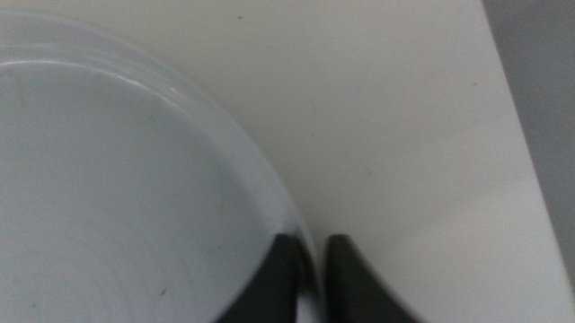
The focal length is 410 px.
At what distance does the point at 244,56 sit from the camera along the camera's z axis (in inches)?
5.35

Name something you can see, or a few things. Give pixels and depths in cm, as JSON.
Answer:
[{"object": "grey bowl", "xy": [118, 197], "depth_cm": 12.8}]

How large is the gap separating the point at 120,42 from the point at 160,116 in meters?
0.028

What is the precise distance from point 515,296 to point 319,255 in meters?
0.064

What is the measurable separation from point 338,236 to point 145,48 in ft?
0.290

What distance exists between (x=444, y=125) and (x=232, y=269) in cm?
8.2

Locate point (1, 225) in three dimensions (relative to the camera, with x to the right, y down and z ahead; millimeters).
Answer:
(-91, 21, 130)

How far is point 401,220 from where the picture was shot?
0.134m

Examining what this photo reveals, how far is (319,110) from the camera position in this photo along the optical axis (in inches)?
5.31

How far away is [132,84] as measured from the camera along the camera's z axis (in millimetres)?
126

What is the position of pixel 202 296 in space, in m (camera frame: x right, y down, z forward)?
(-0.027, 0.042, 0.128)

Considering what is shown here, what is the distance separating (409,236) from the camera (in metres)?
0.134

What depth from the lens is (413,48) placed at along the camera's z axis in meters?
0.131

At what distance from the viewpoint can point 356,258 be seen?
0.101 meters

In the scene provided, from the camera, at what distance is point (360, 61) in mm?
133
